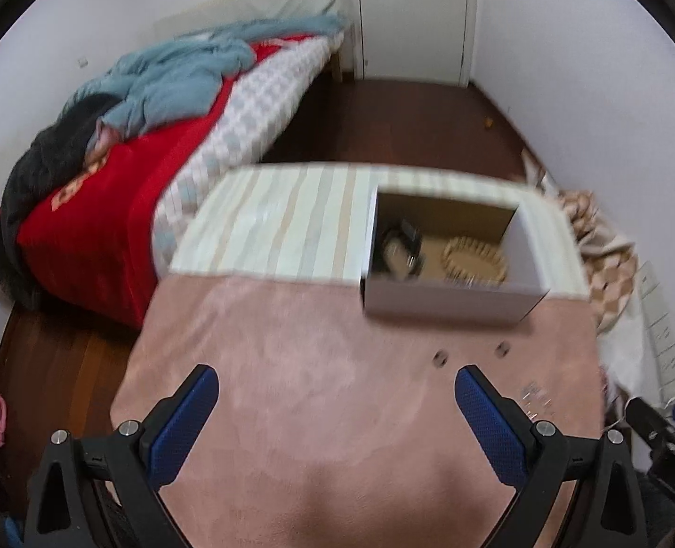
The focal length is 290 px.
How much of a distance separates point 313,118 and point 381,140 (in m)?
0.47

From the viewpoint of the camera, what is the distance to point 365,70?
188.0 centimetres

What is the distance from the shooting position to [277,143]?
1.34 meters

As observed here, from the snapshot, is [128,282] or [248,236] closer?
[248,236]

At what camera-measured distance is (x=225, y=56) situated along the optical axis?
65.0 cm

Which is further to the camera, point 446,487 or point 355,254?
point 355,254

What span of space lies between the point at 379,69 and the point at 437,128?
978 millimetres

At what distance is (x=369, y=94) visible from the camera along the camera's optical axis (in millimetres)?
1687

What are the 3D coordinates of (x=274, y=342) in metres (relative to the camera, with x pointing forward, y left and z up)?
(0.286, 0.064, -0.070)

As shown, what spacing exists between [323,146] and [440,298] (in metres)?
1.23

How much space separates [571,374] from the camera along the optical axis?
0.764 ft

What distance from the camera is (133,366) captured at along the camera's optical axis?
27.0 cm

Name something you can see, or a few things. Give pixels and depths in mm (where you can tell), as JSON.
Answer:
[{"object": "bead bracelet", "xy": [474, 258]}, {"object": "open box", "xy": [451, 300], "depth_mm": 253}]

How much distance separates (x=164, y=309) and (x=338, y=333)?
22.0cm

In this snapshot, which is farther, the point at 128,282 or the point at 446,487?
the point at 128,282

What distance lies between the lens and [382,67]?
183.8cm

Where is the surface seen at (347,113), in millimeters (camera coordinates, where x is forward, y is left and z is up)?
(1513, -61, 945)

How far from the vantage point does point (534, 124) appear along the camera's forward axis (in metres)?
1.07
